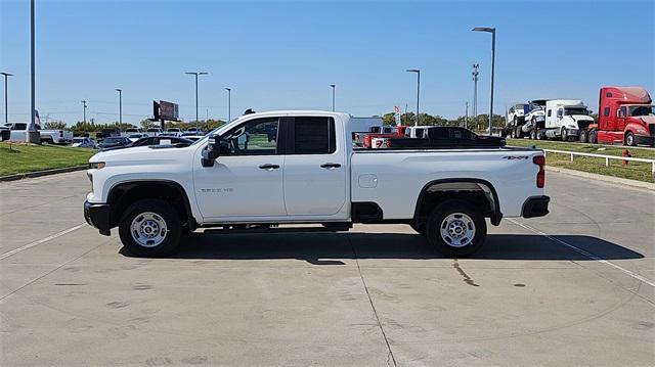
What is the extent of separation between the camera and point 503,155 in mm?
9070

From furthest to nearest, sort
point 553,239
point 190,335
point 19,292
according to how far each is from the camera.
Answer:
point 553,239 → point 19,292 → point 190,335

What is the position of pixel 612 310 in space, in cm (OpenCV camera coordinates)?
(288, 128, 674)

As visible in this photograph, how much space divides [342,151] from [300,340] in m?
3.78

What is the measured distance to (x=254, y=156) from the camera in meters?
8.97

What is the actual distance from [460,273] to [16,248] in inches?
253

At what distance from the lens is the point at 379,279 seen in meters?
7.92

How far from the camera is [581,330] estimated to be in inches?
238

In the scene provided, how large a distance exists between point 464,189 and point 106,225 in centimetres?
489

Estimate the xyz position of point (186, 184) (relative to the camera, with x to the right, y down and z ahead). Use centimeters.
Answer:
(-188, 1, 889)

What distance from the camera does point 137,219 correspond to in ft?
29.8

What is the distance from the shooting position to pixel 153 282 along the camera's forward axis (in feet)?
25.4

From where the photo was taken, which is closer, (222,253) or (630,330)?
(630,330)

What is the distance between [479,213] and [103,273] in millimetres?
5028

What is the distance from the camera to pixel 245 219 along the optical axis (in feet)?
29.6

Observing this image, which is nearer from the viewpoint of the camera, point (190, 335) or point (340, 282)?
point (190, 335)

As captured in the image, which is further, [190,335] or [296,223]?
[296,223]

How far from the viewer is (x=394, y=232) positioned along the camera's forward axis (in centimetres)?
1155

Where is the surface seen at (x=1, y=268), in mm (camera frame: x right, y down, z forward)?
(-4159, 1084, 8508)

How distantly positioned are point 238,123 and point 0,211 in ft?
25.4

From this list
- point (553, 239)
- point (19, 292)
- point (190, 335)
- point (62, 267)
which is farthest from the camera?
point (553, 239)

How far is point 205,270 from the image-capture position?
841 centimetres

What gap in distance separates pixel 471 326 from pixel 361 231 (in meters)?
5.54
